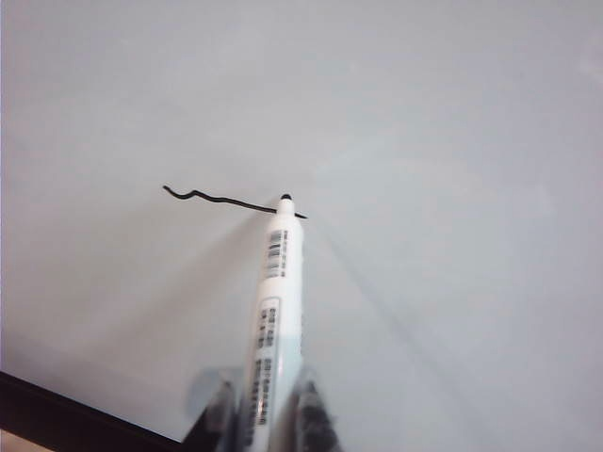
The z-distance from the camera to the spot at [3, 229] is 29.6 cm.
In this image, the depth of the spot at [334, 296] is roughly 26.1 cm.
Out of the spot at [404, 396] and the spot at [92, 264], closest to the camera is the spot at [404, 396].
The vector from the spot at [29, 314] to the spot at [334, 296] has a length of 22.6 cm.
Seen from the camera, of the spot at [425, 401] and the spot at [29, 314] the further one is the spot at [29, 314].
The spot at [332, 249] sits 26.9 cm from the camera.
